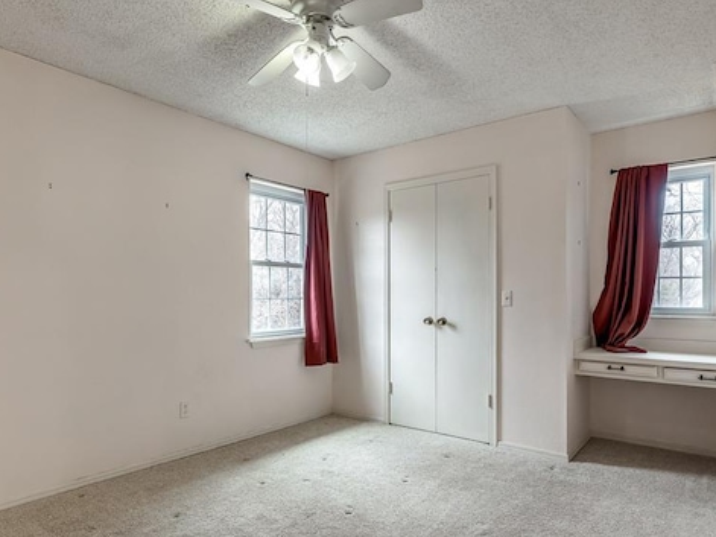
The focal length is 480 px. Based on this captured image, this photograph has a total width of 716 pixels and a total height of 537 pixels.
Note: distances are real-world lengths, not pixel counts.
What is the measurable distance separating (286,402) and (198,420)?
0.93m

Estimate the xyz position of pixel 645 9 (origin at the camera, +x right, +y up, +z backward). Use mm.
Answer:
(1394, 1245, -2437)

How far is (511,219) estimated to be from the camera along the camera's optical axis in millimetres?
3880

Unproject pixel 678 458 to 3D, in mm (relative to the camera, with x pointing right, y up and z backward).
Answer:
(2375, -1411, -3488)

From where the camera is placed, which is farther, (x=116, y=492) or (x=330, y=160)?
(x=330, y=160)

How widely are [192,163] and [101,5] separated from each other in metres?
1.42

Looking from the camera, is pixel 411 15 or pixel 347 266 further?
pixel 347 266

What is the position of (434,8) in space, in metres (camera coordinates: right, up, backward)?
(0.37, 1.25, -2.42)

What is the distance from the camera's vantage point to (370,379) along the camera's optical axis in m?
4.65

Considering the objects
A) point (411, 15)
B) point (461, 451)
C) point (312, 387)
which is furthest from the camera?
point (312, 387)

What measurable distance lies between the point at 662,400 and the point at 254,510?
3.24 meters

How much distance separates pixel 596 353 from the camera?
370 centimetres

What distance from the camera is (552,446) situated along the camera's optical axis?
356 centimetres

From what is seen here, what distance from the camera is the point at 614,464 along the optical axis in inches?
133

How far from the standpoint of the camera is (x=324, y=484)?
3.02 meters

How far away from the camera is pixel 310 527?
245 centimetres

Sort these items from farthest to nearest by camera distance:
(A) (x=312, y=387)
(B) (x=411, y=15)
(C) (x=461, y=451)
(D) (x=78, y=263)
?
(A) (x=312, y=387), (C) (x=461, y=451), (D) (x=78, y=263), (B) (x=411, y=15)

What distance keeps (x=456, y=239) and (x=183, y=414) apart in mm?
2613

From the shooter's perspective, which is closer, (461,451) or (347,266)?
(461,451)

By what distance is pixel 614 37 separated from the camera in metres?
2.68

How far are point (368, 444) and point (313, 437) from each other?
508 millimetres

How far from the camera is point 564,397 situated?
352 cm

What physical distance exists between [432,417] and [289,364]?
139cm
